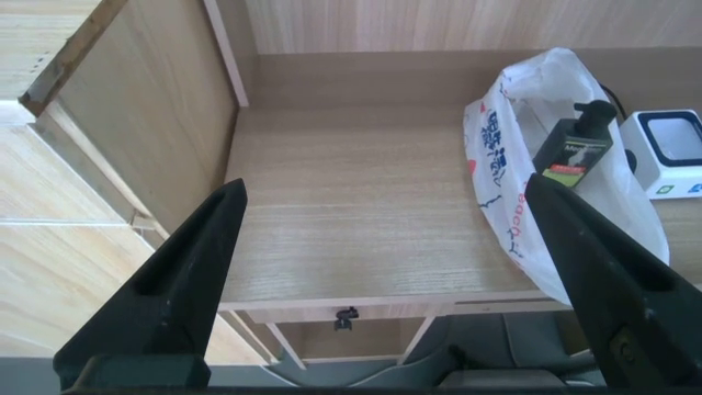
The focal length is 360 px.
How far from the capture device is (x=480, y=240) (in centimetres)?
46.8

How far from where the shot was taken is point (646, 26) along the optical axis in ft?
2.185

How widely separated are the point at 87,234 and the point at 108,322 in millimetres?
361

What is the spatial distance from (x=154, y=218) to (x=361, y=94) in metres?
0.386

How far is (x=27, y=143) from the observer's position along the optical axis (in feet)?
0.846

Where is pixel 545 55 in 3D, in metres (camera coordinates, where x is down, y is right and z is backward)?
(-0.227, 0.294, -0.535)

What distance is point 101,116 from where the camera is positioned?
0.296 m

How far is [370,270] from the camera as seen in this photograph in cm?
44.3

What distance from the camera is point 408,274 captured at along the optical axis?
44.0 cm

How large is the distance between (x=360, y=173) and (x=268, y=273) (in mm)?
191

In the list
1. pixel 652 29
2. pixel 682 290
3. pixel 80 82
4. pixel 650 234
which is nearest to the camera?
pixel 682 290

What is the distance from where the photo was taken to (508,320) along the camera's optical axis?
112.0cm

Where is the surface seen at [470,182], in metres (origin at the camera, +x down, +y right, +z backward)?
(-0.035, 0.174, -0.519)

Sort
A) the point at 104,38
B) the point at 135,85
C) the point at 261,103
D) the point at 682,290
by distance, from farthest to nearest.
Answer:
the point at 261,103, the point at 135,85, the point at 104,38, the point at 682,290

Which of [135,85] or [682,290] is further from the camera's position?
[135,85]

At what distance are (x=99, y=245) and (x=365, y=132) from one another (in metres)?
0.381

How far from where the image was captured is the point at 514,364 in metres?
1.050

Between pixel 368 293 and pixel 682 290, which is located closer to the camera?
pixel 682 290

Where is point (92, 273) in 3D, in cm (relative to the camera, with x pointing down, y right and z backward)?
(8.3, -32.0, -45.4)

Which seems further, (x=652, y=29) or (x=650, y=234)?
(x=652, y=29)

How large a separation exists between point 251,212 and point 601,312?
1.444ft

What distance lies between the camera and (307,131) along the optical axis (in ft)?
1.872

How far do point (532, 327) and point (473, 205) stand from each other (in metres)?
0.814
